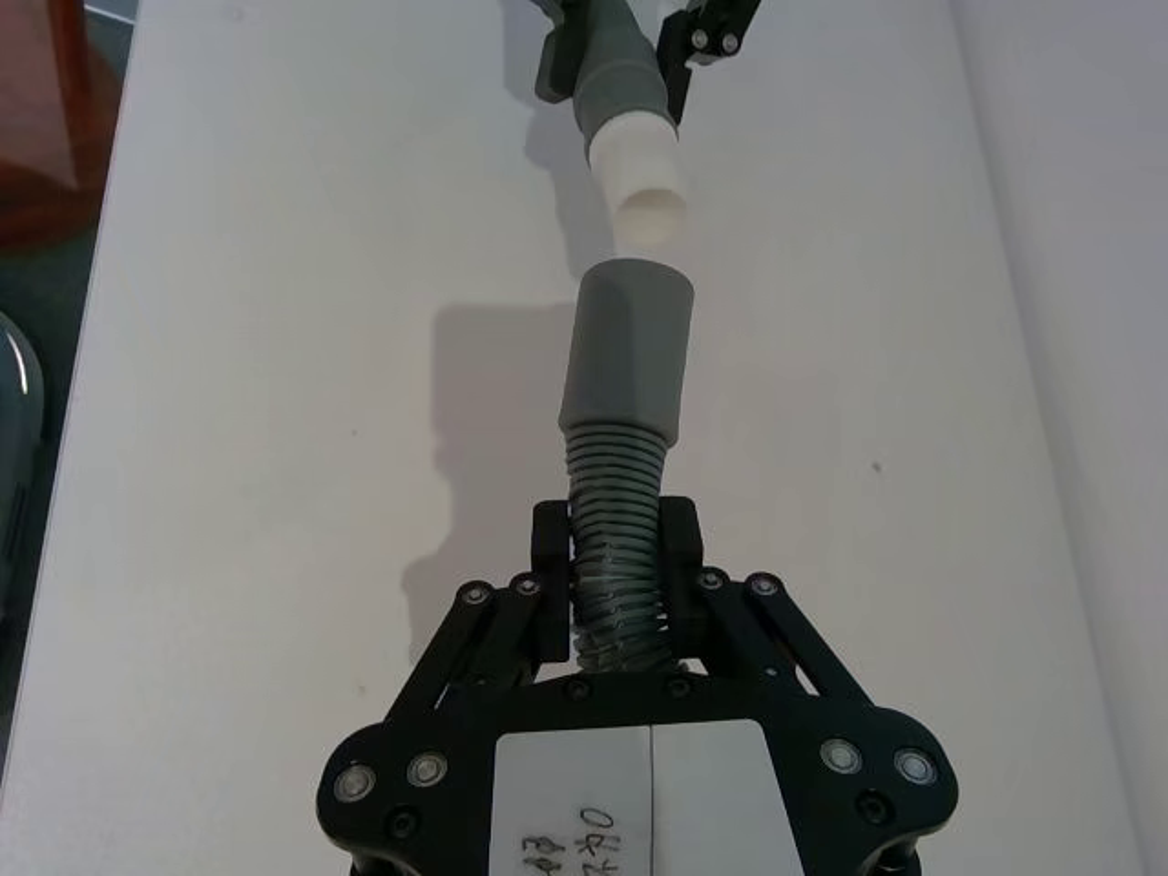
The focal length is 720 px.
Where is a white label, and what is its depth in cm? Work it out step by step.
Pixel: (648, 803)
Edge pixels: (493, 798), (782, 798)
Size in the image = 782 - 493 = 289 px
Actual size ~ 4.0 cm
Distance from the camera = focal length * actual size / size in the image = 720 * 4.0 / 289 = 10.0 cm
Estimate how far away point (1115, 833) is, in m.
0.334
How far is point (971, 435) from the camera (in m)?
0.375
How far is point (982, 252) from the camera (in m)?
0.404
